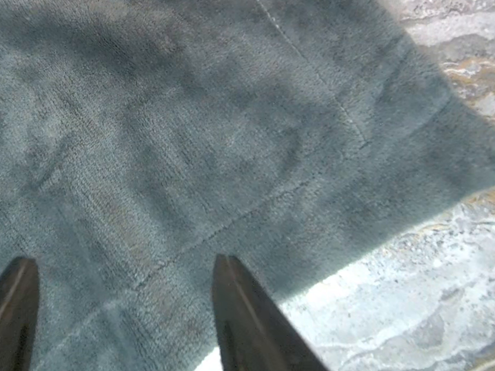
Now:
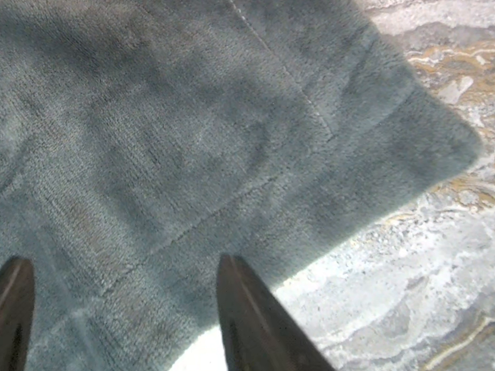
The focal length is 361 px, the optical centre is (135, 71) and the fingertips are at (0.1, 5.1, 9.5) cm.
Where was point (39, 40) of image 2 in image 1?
[79, 43]
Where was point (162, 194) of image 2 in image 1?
[194, 194]
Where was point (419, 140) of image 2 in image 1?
[454, 150]
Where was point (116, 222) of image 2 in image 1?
[148, 219]
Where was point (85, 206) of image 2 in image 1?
[119, 202]
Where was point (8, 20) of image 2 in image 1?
[51, 24]
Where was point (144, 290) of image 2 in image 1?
[175, 287]
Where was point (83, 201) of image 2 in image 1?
[117, 197]
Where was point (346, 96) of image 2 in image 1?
[379, 104]
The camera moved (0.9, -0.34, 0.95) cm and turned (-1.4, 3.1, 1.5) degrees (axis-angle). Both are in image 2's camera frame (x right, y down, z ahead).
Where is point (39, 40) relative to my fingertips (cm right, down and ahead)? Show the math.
In image 1: (79, 43)
Lens distortion: small
Corrected for the turn = (79, 43) rotated by (1.4, -3.1, -1.5) degrees = (58, 36)
Shift in x = 58 - 39 = 19 px
Pixels from centre = 58 - 135 = -77 px
Depth = (focal length × move right - pixels from centre × move ahead) / shift = (361 × 0.9 - (-77) × 0.95) / 19 = (324.9 - (-73.15)) / 19 = 398.05 / 19 = 20.9 cm
Right of the camera = (x - centre x) × depth / focal length = (39 - 135) × 20.9 / 361 = -5.6 cm
Down from the camera = (y - centre y) × depth / focal length = (40 - 71) × 20.9 / 361 = -1.8 cm
Offset = (right, down, depth) - fingertips = (-5.6, -1.8, 20.9) - (0.1, 5.1, 9.5) = (-5.7, -6.9, 11.4) cm
Between the fingers? no
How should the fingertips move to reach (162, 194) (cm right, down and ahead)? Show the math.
In image 1: (194, 194)
Lens distortion: small
Corrected for the turn = (194, 194) rotated by (1.4, -3.1, -1.5) degrees = (177, 182)
Shift in x = 177 - 162 = 15 px
Pixels from centre = 177 - 135 = 42 px
Depth = (focal length × move right - pixels from centre × move ahead) / shift = (361 × 0.9 - 42 × 0.95) / 15 = (324.9 - 39.9) / 15 = 285 / 15 = 19.0 cm
Right of the camera ≈ 1.5 cm
Down from the camera ≈ 6.0 cm
Offset = (right, down, depth) - fingertips = (1.5, 6.0, 19.0) - (0.1, 5.1, 9.5) = (1.4, 0.9, 9.5) cm
Between the fingers? no
